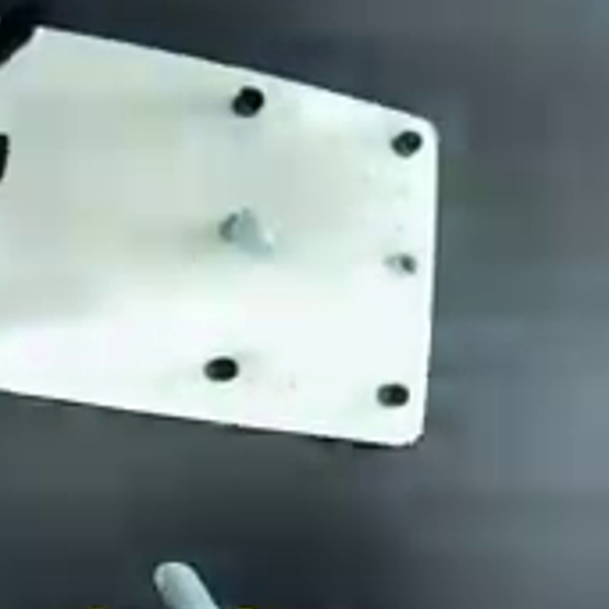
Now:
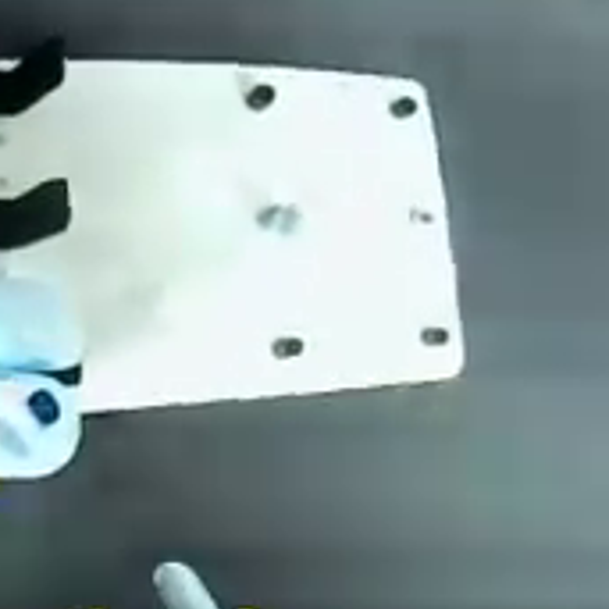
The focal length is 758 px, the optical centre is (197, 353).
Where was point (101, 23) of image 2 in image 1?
[116, 10]
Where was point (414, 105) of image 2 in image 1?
[420, 143]
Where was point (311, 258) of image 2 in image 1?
[270, 280]
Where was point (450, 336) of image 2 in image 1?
[412, 399]
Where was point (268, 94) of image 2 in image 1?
[257, 100]
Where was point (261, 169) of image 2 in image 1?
[235, 177]
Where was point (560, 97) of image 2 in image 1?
[590, 173]
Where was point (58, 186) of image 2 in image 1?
out of view
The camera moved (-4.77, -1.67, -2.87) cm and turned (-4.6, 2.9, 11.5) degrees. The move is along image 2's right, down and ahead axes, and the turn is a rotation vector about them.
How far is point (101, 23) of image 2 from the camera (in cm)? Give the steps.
In image 1: (116, 10)
Lens distortion: too large to triangulate
Depth ≈ 33.6 cm
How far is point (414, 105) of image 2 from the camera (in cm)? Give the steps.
In image 1: (420, 143)
Lens distortion: too large to triangulate
Depth ≈ 36.8 cm
